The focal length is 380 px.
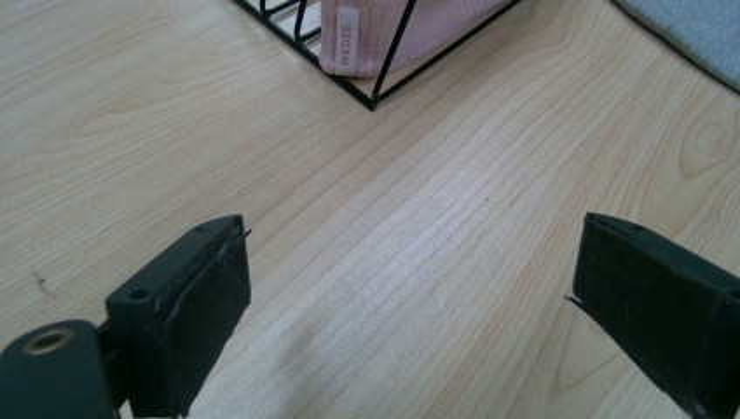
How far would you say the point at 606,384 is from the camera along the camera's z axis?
5.48 inches

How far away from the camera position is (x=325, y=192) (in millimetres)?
175

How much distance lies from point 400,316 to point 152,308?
0.341 feet

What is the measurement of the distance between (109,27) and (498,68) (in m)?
0.231

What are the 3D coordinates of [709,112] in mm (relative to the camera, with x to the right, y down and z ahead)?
(183, -53, 204)

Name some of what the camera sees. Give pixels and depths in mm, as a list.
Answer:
- pink hat [384, 27]: 181 mm

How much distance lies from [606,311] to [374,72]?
0.161 meters

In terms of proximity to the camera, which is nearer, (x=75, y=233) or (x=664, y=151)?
(x=75, y=233)

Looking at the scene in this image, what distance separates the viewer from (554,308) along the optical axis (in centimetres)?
15.2

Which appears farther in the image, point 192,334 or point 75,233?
point 75,233

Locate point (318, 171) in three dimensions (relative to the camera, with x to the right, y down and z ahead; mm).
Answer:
(-25, -18, 180)

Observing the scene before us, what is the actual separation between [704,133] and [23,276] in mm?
326

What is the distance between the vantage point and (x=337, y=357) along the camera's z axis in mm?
142

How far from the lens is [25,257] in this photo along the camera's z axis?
15.7 cm

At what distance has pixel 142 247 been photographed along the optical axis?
160 mm

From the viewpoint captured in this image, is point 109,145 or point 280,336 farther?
point 109,145

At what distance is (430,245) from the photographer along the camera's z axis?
164mm

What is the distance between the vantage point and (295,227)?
0.545 feet
